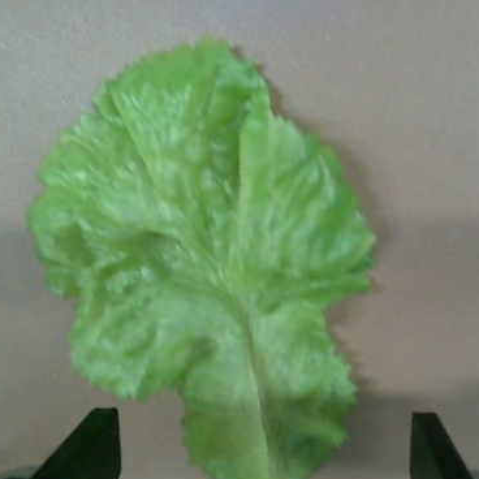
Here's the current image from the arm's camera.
Q: What's the lettuce's width?
A: 11.6 in
B: 5.7 in
C: 2.8 in
D: 23.7 in
A: B
Q: How much distance separates the camera from the lettuce?
A: 10.1 in
B: 6.9 in
A: B
